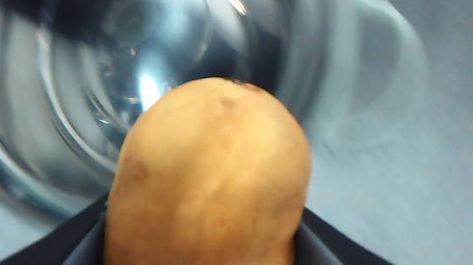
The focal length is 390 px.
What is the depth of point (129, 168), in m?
0.097
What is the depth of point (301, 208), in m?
0.105
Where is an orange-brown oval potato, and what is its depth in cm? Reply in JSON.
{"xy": [208, 192], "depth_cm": 8.8}
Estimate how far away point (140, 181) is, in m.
0.093
